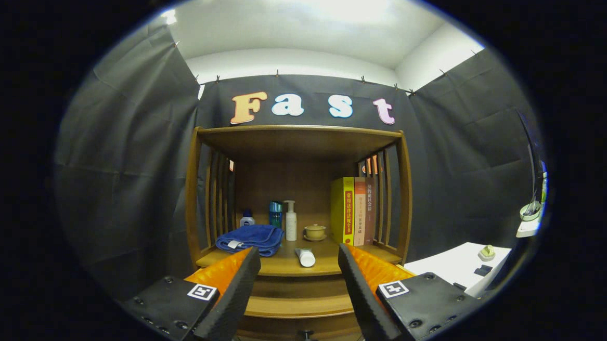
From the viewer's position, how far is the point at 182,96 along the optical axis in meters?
1.086

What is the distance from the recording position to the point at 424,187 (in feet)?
3.948

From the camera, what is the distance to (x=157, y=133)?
2.666ft

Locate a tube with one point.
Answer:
(305, 257)

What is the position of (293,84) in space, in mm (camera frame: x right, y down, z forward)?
(-87, -934, 1427)

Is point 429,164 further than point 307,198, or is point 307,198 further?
point 429,164

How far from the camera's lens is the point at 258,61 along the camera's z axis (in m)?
1.691

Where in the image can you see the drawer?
(296, 335)

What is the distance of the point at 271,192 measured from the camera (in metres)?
0.818

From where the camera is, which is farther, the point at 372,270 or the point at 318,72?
the point at 318,72

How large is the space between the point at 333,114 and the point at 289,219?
3.517 ft

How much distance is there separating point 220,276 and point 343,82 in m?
1.842

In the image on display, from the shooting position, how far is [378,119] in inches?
54.70

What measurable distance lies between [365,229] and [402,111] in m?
1.472

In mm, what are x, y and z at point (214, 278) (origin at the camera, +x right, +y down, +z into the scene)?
(-59, 81, 79)

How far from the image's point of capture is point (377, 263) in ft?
0.328

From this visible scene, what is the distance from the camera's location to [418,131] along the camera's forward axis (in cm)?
138.1

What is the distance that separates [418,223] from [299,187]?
3.687 feet

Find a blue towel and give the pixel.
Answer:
(249, 238)

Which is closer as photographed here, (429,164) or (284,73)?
(429,164)
